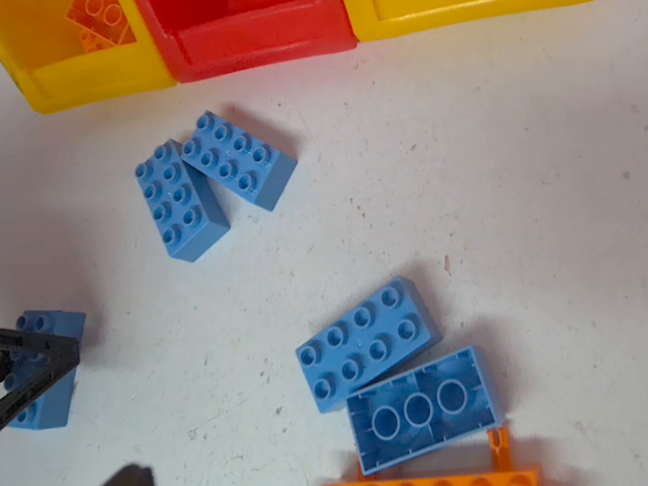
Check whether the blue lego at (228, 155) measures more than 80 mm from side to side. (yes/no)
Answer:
no
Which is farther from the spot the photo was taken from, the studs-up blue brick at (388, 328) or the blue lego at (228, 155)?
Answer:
blue lego
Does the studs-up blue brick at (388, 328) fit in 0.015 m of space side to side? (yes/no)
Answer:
no
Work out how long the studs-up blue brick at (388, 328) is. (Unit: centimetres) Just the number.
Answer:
6.7
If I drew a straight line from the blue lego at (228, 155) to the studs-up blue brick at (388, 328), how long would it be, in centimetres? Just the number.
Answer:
13.8
